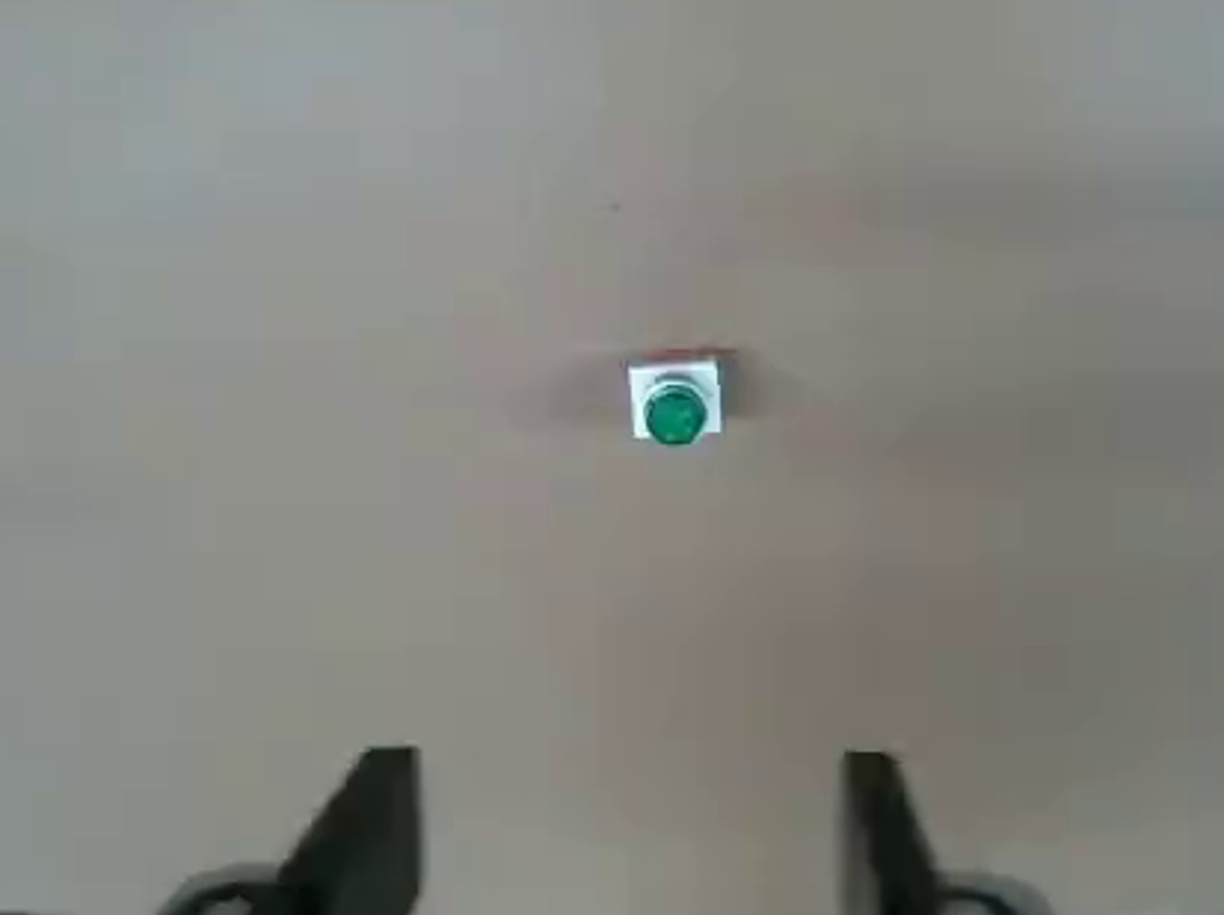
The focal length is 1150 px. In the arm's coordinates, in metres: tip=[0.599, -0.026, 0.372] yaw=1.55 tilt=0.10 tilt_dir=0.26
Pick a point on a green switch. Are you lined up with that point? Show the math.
Green switch: pixel (671, 410)
Spot straight below the gripper: (667, 380)
Error right in the picture ≈ 0.001 m
Error up in the picture ≈ -0.011 m
Picture right, in the arm's axes = (cos(yaw), sin(yaw)) = (cos(1.55), sin(1.55)) = (0.021, 1.000)
Picture up, in the arm's axes = (-sin(yaw), cos(yaw)) = (-1.000, 0.021)
Move = error right × picture right + error up × picture up = 0.001 × (0.021, 1.000) + (-0.011) × (-1.000, 0.021) = (0.011, 0.001) m
Target = tip + move = (0.599, -0.026) + (0.011, 0.001) = (0.610, -0.025) m
Distance to move = √(0.011² + 0.001²) = 0.011 m
Lined up (within 0.02 m)? 0.011 < 0.02, so yes
